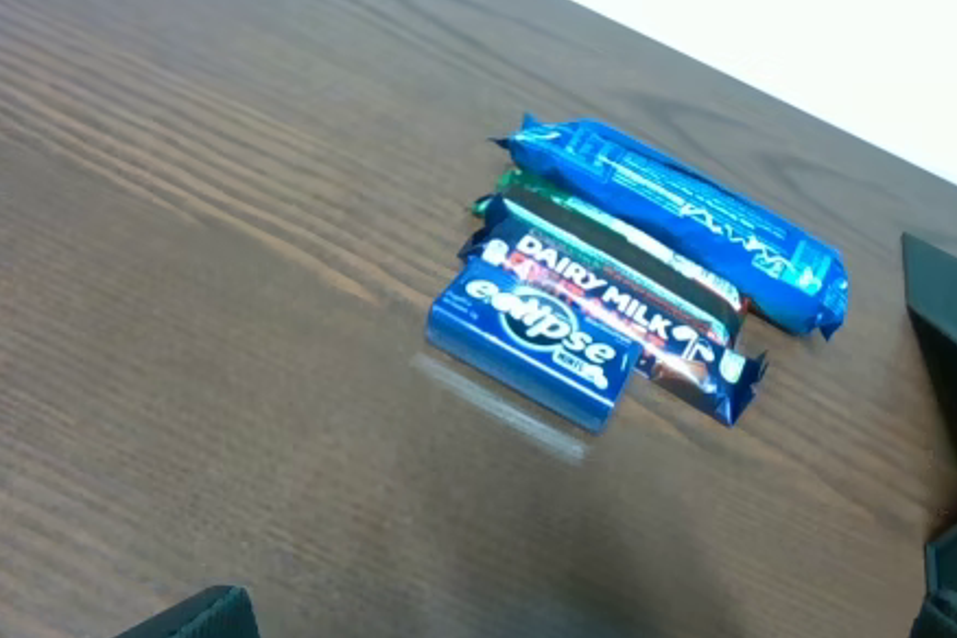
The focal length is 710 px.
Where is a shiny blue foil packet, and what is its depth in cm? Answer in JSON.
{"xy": [584, 156], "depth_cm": 33.1}
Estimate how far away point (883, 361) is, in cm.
37.0
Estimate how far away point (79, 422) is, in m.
0.215
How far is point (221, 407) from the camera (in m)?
0.234
